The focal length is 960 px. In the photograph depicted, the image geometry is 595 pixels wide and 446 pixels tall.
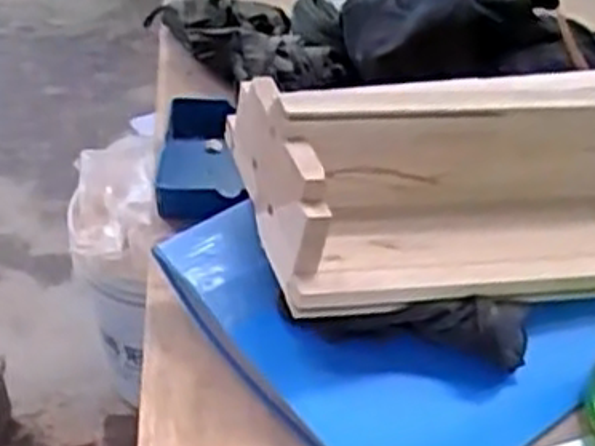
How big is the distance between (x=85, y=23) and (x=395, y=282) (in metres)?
1.889

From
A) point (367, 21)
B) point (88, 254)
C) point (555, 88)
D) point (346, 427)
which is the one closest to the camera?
point (346, 427)

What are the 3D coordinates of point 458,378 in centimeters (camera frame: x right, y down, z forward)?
(11.6, 11.6, 75.8)

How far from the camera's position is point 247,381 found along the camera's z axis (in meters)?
0.767

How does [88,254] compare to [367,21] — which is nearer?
[367,21]

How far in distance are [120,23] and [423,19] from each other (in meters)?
1.602

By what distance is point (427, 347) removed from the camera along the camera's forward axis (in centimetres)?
75.7

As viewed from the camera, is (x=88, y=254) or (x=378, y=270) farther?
(x=88, y=254)

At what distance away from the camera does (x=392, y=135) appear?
0.771 meters

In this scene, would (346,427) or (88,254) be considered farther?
(88,254)

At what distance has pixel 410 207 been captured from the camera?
2.686 ft

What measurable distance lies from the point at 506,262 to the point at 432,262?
0.061 meters

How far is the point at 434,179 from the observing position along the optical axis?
2.660 ft

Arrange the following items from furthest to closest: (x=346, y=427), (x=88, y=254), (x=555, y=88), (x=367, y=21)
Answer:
(x=88, y=254) > (x=367, y=21) > (x=555, y=88) > (x=346, y=427)

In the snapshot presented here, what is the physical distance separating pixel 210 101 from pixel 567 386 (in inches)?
16.73

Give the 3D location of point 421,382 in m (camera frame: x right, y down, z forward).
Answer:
(0.090, 0.120, 0.757)

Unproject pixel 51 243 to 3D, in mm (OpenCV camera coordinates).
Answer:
(-500, 43, 1909)

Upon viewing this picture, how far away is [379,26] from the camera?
1.029 meters

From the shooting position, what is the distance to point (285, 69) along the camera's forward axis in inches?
40.13

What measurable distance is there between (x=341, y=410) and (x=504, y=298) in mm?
152

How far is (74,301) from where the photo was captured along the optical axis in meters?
1.877

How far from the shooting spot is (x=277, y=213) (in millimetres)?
744

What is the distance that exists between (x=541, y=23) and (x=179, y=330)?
0.591m
